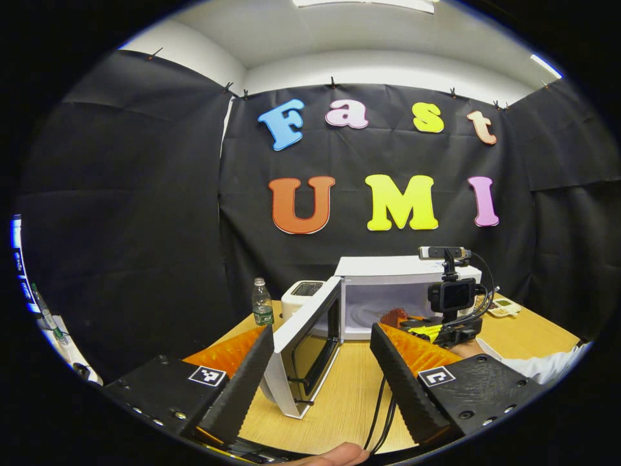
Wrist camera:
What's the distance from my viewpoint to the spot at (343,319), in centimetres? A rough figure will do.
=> 50 cm
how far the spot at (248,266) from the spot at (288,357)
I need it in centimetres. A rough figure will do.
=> 78 cm
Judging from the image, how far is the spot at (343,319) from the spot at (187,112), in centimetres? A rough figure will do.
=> 112 cm
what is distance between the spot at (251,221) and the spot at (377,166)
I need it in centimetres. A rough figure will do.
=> 64 cm
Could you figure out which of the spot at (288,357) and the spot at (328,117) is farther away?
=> The spot at (328,117)
